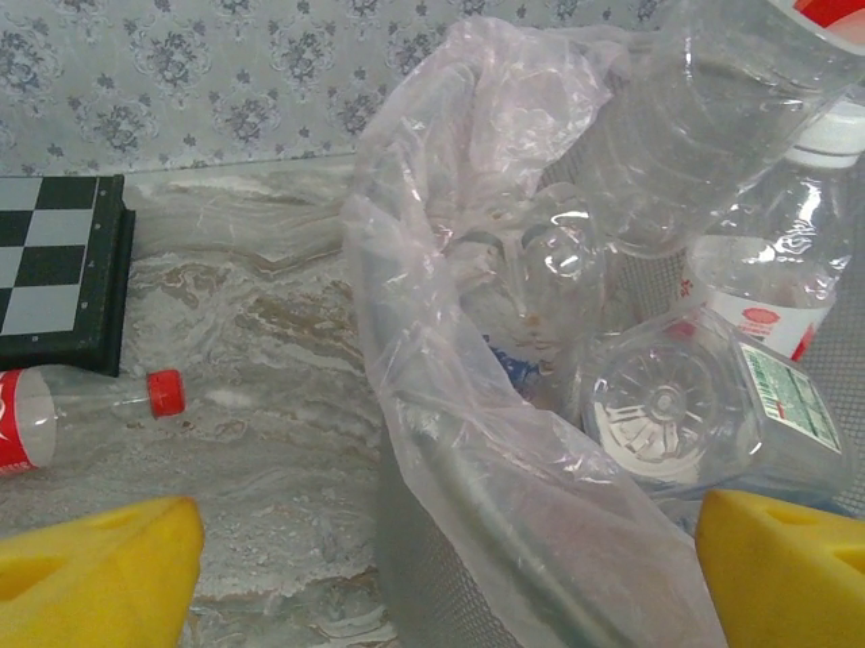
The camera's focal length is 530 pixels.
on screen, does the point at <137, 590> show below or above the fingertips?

below

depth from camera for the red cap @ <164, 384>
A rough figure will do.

about 346mm

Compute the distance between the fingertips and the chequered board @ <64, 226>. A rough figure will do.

about 440mm

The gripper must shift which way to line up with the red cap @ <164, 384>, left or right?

left

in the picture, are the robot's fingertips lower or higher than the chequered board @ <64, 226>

lower

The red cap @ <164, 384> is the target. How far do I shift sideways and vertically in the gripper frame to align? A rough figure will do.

184mm to the left, then 112mm down

